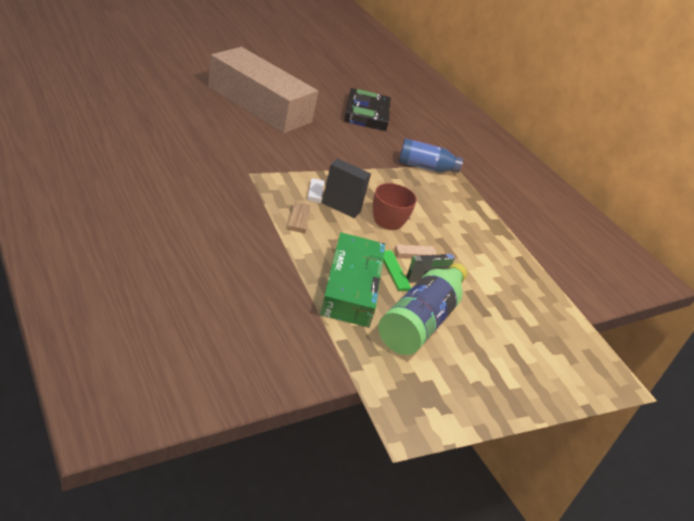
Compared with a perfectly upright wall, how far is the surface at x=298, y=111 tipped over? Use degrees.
0 degrees
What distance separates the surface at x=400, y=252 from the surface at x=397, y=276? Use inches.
2 in
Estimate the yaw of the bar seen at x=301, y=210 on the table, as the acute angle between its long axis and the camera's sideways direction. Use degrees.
86 degrees
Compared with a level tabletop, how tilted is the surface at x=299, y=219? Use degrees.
0 degrees
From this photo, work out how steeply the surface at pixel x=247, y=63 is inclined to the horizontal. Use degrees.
0 degrees
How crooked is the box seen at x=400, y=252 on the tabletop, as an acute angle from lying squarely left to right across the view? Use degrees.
11 degrees
